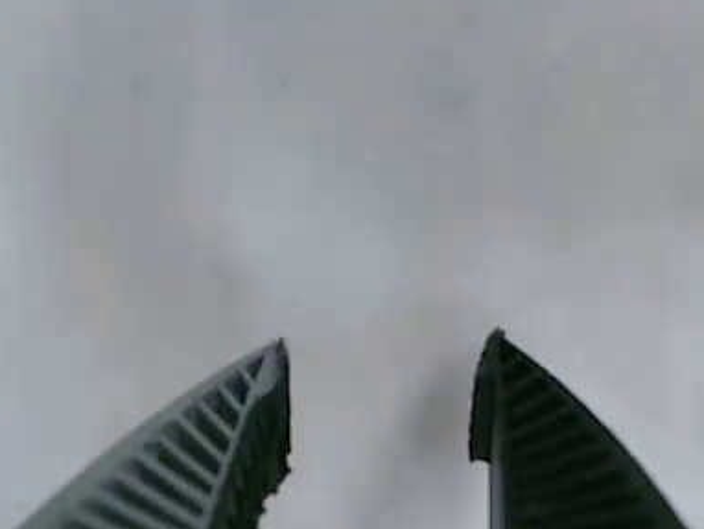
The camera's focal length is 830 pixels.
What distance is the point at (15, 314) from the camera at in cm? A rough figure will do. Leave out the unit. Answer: 20
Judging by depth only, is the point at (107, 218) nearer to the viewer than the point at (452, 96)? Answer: No
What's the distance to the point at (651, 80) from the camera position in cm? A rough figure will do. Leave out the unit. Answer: 16
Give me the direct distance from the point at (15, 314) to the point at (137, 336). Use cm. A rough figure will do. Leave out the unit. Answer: 3
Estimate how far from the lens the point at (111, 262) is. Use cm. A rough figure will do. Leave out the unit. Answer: 19
